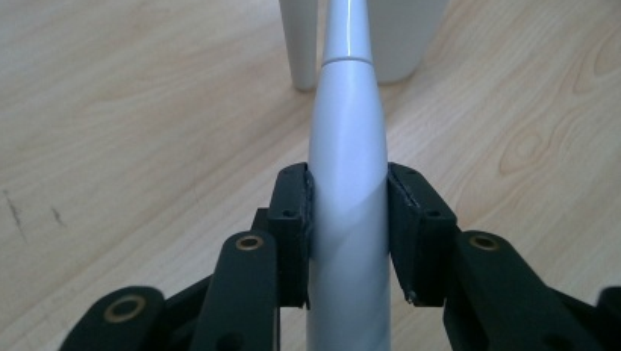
Operator: distance camera the spot at (483, 191)
Robot: Around 21.3 centimeters.
Operator: How far away from the viewer does the white toothbrush sit?
Robot: Around 9.2 centimeters.
Operator: What depth would a depth sensor at the camera report for the spot at (574, 79)?
Robot: Around 24.8 centimeters.
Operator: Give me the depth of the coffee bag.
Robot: Not found.
